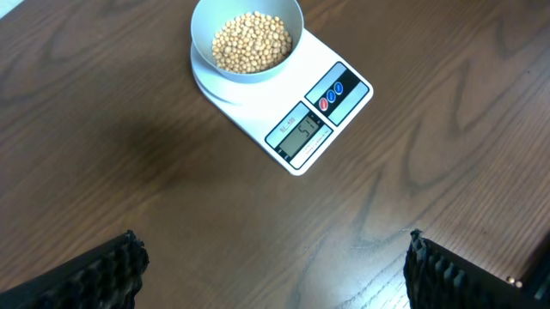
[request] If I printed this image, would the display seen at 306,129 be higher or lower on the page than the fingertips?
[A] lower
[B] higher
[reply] [B] higher
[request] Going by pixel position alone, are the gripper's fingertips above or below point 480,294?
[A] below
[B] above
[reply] [B] above
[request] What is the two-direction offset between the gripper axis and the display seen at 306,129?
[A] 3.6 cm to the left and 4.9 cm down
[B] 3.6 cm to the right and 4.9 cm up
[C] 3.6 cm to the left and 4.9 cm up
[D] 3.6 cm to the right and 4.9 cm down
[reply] [D] 3.6 cm to the right and 4.9 cm down
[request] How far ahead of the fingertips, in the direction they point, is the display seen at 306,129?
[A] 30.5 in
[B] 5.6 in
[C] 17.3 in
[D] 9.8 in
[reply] [D] 9.8 in
